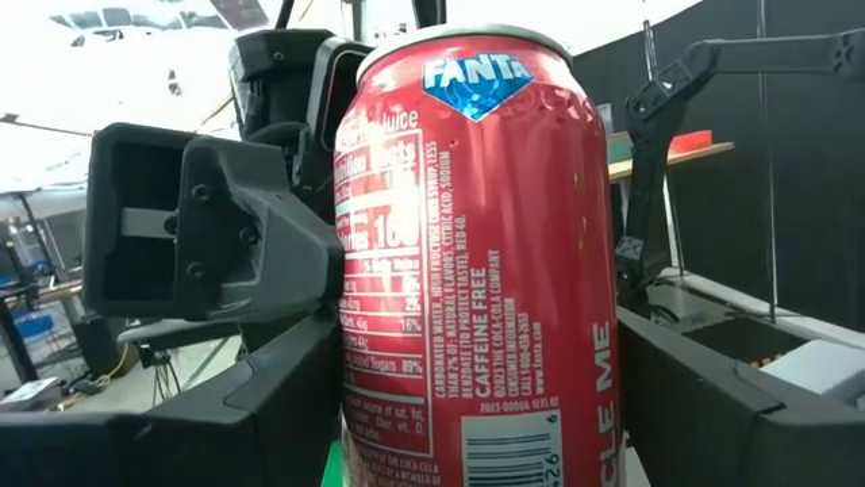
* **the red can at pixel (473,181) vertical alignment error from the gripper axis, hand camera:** Up 4 centimetres.
